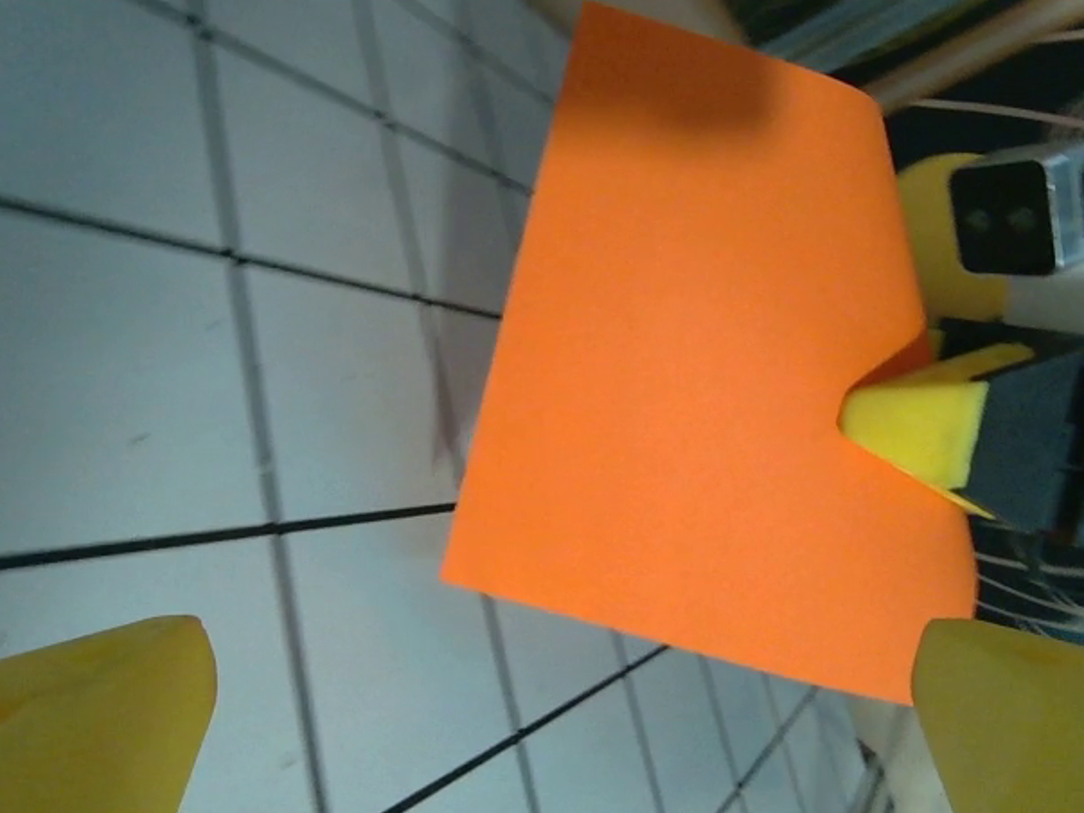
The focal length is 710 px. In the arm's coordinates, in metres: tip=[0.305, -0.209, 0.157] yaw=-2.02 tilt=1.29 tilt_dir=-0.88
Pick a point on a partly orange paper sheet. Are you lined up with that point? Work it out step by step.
Partly orange paper sheet: pixel (667, 488)
Where the gripper would land, going straight down: (38, 749)
Offset right in the image ≈ 0.110 m
Offset up in the image ≈ 0.080 m
Image right, in the arm's axes = (cos(yaw), sin(yaw)) = (cos(-2.02), sin(-2.02)) = (-0.434, -0.901)
Image up, in the arm's axes = (-sin(yaw), cos(yaw)) = (0.901, -0.434)
Move = offset right · image right + offset up · image up = 0.110 · (-0.434, -0.901) + 0.080 · (0.901, -0.434) = (0.024, -0.134) m
Target = tip + move = (0.305, -0.209) + (0.024, -0.134) = (0.329, -0.343) m
Length of the move = √(0.024² + (-0.134)²) = 0.136 m
Lined up (within 0.02 m)? 0.136 ≥ 0.02, so no
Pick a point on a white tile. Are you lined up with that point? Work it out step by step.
White tile: pixel (92, 121)
Where the gripper would land, going straight down: (38, 749)
Offset right in the image ≈ -0.053 m (measured in the arm's xy plane; from this camera angle, the point appears right of the landing spot)
Offset up in the image ≈ 0.177 m
Image right, in the arm's axes = (cos(yaw), sin(yaw)) = (cos(-2.02), sin(-2.02)) = (-0.434, -0.901)
Image up, in the arm's axes = (-sin(yaw), cos(yaw)) = (0.901, -0.434)
Move = offset right · image right + offset up · image up = -0.053 · (-0.434, -0.901) + 0.177 · (0.901, -0.434) = (0.182, -0.029) m
Target = tip + move = (0.305, -0.209) + (0.182, -0.029) = (0.487, -0.238) m
Length of the move = √(0.182² + (-0.029)²) = 0.184 m
Lined up (within 0.02 m)? 0.184 ≥ 0.02, so no
